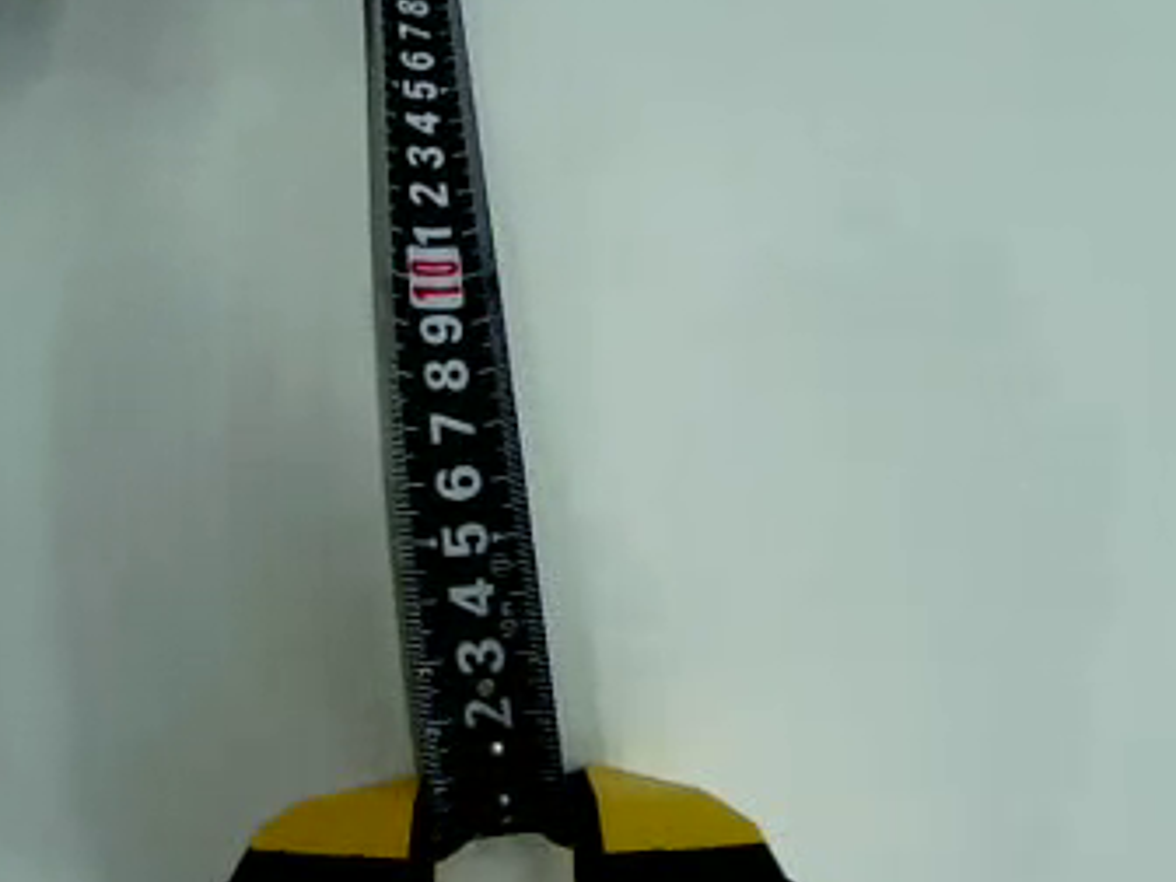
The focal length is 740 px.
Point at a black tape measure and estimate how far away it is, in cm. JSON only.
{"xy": [470, 596], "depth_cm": 11.7}
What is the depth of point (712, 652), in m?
0.130
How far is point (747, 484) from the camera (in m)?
0.137
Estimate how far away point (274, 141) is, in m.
0.166
